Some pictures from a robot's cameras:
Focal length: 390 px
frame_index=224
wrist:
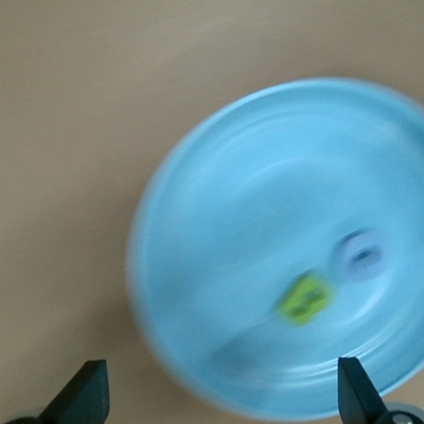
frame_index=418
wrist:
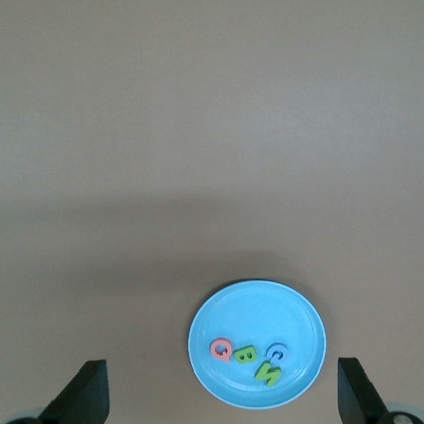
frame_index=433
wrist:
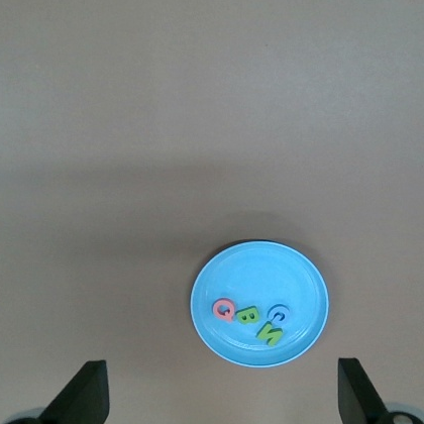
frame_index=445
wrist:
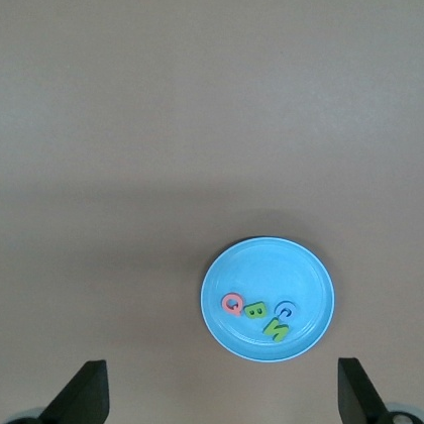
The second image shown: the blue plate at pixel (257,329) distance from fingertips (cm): 42.5
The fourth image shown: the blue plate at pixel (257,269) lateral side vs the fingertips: right
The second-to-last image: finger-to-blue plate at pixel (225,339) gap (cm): 44.4
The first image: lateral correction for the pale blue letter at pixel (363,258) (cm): 8.3 to the right
